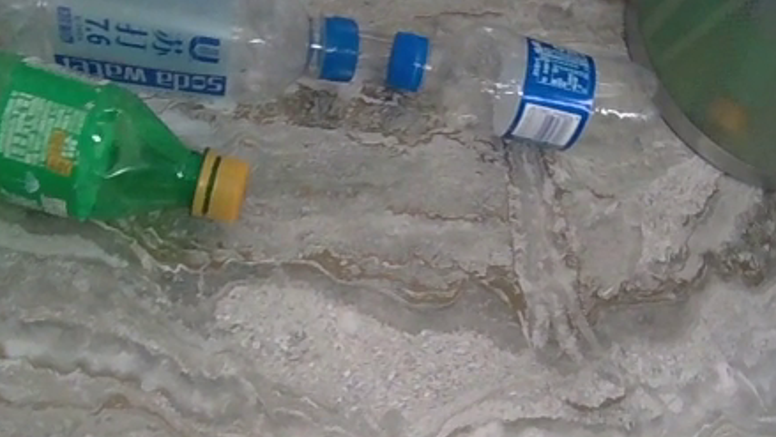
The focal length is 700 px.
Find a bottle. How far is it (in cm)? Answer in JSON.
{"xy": [59, 142], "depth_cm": 27.2}
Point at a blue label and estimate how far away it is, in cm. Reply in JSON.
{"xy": [559, 89], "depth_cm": 38.2}
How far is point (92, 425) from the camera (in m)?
0.297
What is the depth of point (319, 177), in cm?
37.3
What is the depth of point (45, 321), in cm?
30.3
